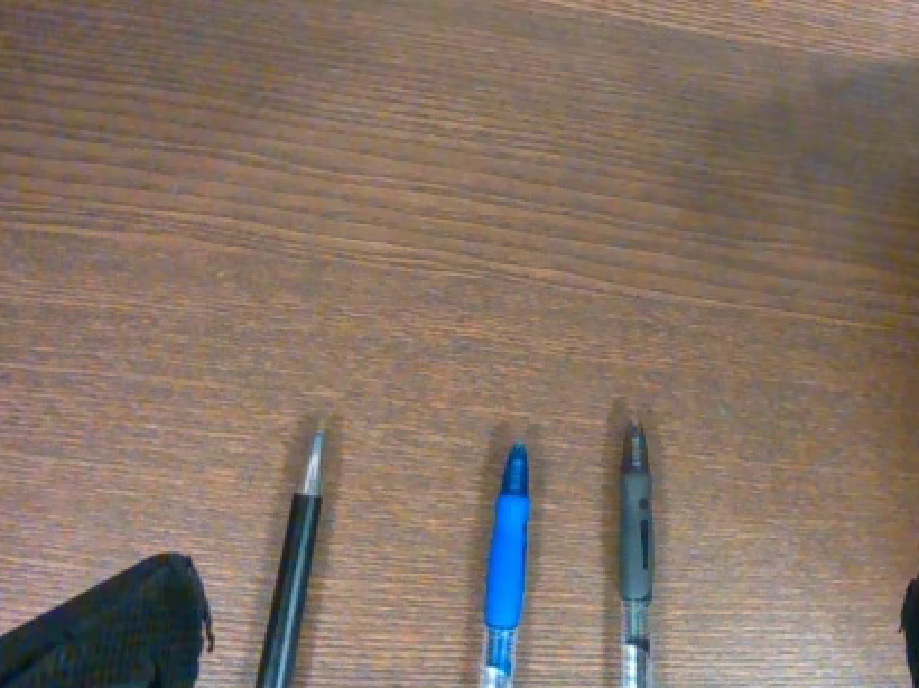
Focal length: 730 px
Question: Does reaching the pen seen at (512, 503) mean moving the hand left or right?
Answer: left

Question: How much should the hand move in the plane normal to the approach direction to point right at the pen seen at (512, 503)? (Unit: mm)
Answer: Go 17 mm to the left and 78 mm down.

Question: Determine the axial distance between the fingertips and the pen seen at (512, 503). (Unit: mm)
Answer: 113 mm from the fingertips.

